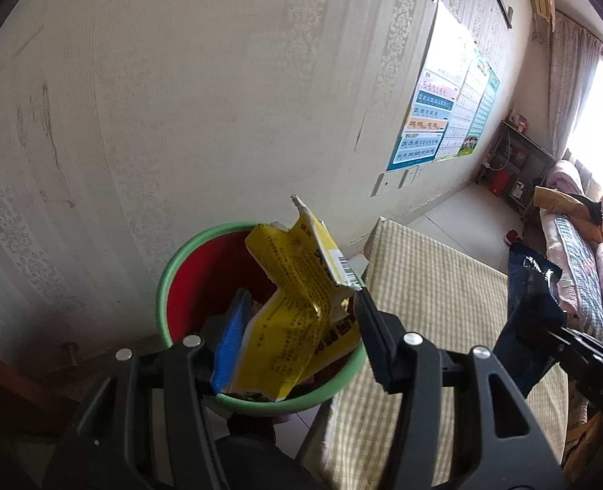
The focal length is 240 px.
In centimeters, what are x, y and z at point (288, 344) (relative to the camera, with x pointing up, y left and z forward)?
(-4.7, 0.6, 10.9)

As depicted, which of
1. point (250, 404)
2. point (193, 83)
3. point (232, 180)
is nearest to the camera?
point (250, 404)

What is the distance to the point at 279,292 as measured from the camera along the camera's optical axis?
4.72 inches

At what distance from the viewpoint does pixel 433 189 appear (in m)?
1.198

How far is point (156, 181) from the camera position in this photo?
1.043ft

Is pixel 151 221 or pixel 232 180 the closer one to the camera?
pixel 151 221

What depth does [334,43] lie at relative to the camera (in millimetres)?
315

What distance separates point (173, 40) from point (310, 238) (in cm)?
30.2

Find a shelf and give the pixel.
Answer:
(519, 157)

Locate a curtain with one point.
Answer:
(570, 78)

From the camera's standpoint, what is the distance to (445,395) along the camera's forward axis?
223 millimetres

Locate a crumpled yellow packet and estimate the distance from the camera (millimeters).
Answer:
[293, 295], 116 millimeters

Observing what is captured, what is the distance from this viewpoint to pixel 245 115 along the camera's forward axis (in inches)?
13.21

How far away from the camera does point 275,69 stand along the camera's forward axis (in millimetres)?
303

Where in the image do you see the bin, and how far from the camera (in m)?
[164, 275], 0.246 m

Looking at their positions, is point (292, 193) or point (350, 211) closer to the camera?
point (292, 193)

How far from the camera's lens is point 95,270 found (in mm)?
330

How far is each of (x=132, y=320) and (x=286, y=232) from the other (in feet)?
1.858

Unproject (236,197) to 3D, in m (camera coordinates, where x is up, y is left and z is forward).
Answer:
(0.089, 0.122, 0.443)

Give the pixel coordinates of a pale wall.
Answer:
(210, 114)

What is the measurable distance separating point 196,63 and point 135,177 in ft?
0.607

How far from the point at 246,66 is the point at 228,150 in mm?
141
